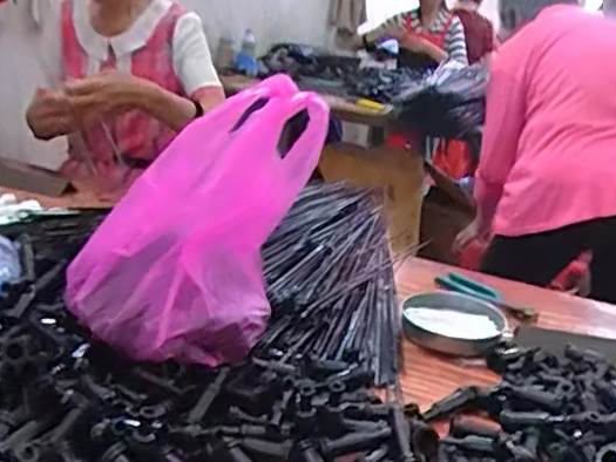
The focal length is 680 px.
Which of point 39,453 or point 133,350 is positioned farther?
point 133,350

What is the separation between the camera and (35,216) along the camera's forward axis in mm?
1018

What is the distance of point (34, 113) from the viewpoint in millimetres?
1448

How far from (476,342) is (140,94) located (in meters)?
0.826

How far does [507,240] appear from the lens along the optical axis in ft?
4.848

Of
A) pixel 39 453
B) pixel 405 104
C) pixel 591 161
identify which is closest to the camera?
pixel 39 453

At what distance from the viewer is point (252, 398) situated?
2.088ft

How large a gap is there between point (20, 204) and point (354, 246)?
53.2cm

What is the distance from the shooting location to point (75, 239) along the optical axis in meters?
0.851

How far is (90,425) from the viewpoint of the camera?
1.875ft

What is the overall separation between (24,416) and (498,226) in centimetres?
114.9

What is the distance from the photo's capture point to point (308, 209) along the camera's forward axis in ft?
3.571

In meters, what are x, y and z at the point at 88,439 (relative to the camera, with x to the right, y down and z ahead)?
(-0.175, 0.167, 0.554)

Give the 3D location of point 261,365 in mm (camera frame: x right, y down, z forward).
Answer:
(-46, 133, 677)

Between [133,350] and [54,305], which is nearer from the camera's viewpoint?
[133,350]

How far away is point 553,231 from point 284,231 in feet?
2.306

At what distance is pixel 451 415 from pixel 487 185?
1089mm

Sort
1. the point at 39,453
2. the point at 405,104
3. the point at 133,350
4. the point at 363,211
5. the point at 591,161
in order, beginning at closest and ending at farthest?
the point at 39,453 → the point at 133,350 → the point at 363,211 → the point at 591,161 → the point at 405,104

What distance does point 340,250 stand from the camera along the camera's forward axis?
0.994m

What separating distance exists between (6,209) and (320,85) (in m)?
1.666

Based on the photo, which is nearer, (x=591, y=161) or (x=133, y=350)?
(x=133, y=350)

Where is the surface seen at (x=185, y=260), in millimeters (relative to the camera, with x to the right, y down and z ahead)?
(-124, 30, 702)

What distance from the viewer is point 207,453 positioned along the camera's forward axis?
579mm
